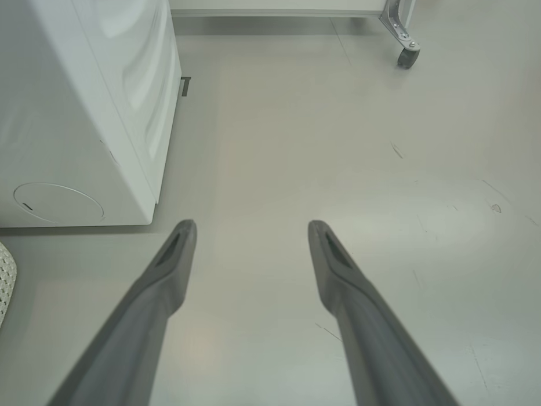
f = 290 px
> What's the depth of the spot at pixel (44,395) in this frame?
Approx. 28.7 cm
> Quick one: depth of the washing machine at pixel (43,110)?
Approx. 24.1 cm
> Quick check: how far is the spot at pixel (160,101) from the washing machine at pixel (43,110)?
Approx. 27.8 cm
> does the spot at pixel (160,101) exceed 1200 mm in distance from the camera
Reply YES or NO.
NO
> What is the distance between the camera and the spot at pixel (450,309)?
Approx. 40.1 cm
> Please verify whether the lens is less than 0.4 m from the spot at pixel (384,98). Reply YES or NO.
NO
